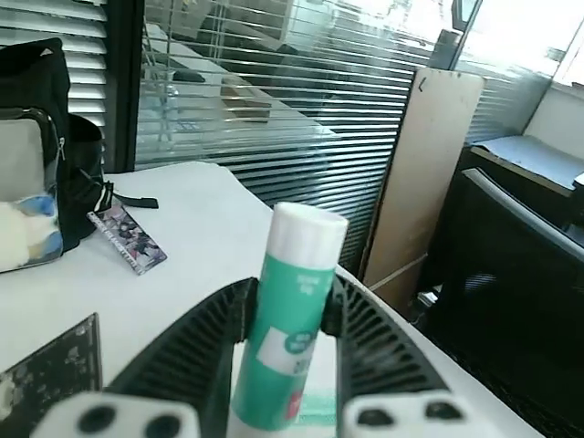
estimated depth of the black bag near (x=46, y=137): 416 millimeters
estimated 3D distance, the black bag near (x=46, y=137) to the glue stick near (x=295, y=309): 405 millimeters
sensor-to-glue stick near (x=295, y=309) distance: 121 millimeters
lens-to-spot at (x=547, y=142) distance: 1851 millimeters
